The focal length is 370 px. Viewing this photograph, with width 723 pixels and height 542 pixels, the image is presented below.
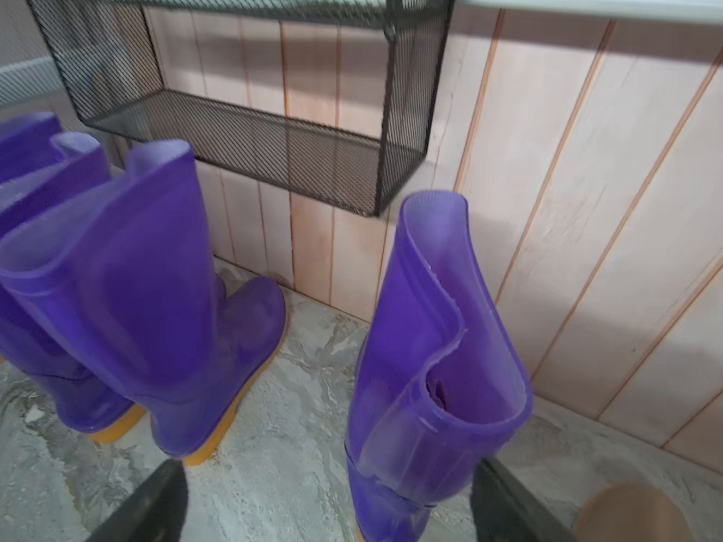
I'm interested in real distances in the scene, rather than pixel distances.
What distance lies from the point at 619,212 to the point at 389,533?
321 mm

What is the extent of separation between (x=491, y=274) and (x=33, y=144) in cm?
46.5

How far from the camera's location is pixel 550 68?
30.8 centimetres

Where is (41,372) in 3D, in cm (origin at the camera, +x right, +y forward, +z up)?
(-26.1, 27.7, -7.7)

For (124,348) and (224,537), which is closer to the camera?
(124,348)

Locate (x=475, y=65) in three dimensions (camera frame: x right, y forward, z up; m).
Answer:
(0.097, 0.328, 0.167)

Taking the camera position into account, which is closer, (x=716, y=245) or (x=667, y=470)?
(x=716, y=245)

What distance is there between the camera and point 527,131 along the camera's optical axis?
339 millimetres

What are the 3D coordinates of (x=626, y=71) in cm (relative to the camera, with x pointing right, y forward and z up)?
(19.7, 29.1, 14.0)

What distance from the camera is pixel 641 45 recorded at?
28.1cm

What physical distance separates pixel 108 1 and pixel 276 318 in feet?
1.118

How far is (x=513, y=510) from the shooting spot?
7.8cm

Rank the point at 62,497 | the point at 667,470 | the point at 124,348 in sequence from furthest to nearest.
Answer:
1. the point at 667,470
2. the point at 62,497
3. the point at 124,348

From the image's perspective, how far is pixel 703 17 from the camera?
0.769 feet

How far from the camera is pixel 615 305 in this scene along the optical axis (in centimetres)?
38.7

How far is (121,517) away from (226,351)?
0.316 meters

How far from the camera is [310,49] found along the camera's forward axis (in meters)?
0.378

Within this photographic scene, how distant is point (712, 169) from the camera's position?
0.994 ft

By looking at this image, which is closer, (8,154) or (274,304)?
(8,154)

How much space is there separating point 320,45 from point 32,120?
277 millimetres

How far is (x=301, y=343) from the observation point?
1.632 ft

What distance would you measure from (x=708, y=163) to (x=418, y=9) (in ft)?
0.846

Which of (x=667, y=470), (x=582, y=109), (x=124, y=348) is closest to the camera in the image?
(x=124, y=348)
